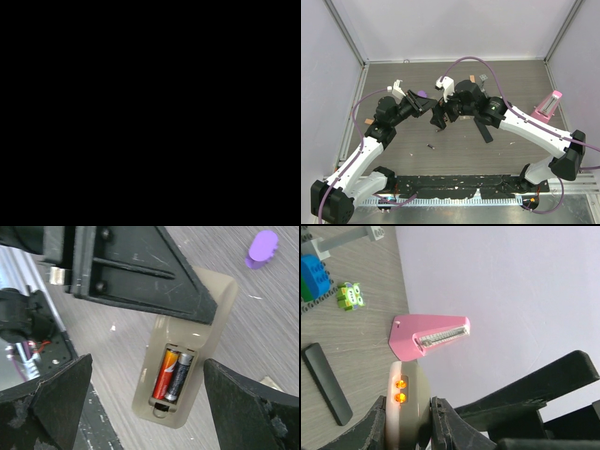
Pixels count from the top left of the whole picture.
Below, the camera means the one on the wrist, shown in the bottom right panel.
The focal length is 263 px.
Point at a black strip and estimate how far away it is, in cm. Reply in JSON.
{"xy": [326, 382], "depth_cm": 44.1}
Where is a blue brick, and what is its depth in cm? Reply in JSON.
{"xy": [312, 274], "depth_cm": 38.9}
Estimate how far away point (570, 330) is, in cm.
71.1
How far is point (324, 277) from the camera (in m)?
0.405
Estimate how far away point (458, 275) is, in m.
0.803
